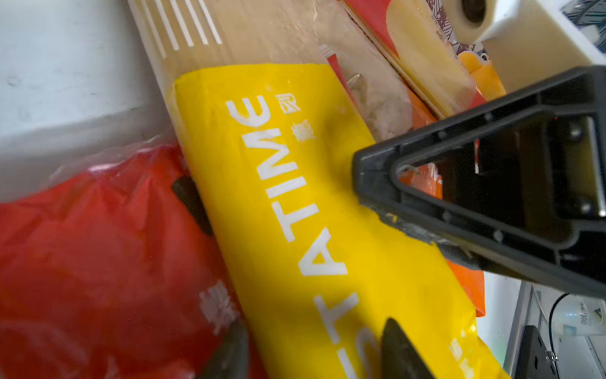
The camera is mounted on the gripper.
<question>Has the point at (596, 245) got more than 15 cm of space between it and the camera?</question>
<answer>no</answer>
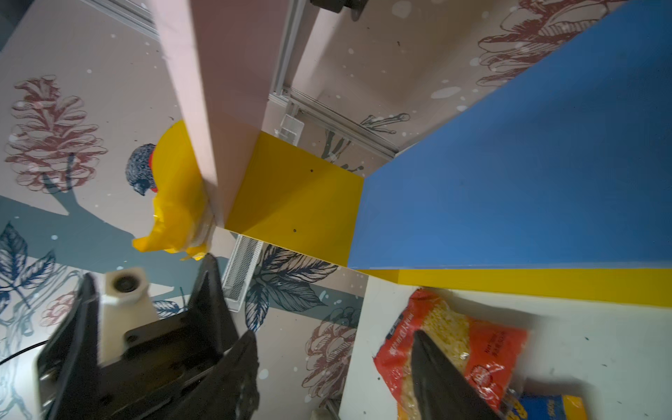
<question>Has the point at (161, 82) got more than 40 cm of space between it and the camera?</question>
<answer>yes</answer>
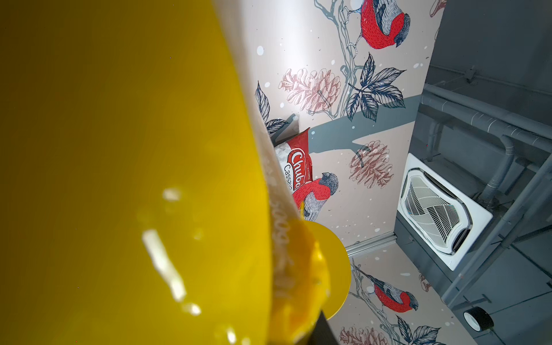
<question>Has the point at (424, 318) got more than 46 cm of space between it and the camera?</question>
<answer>yes</answer>
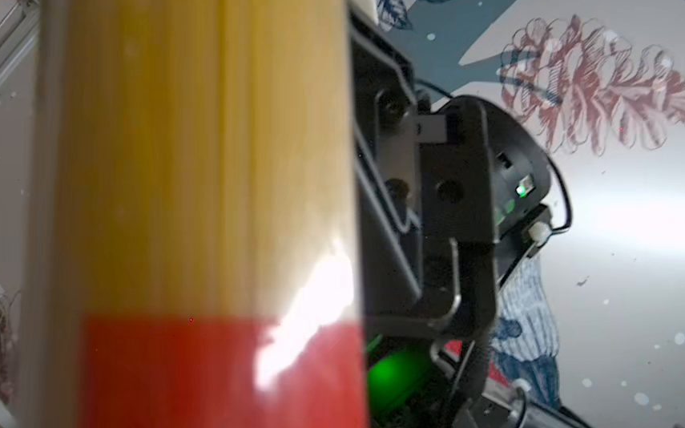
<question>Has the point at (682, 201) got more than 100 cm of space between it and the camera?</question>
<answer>no</answer>
